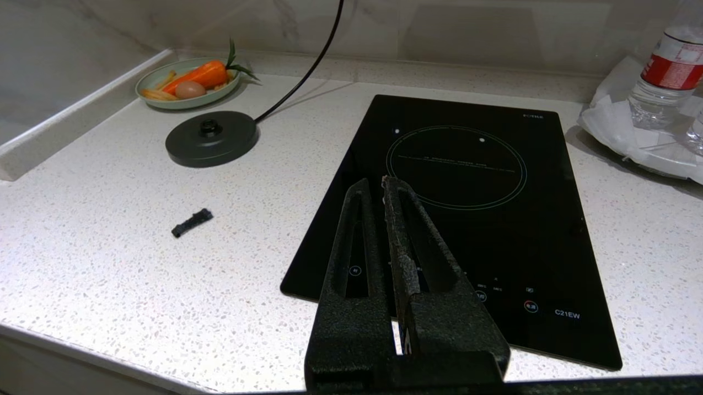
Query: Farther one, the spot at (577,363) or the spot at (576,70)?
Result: the spot at (576,70)
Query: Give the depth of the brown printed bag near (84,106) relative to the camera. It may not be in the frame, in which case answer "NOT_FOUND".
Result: NOT_FOUND
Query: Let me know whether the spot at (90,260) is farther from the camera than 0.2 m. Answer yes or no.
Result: yes
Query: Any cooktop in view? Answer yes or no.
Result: yes
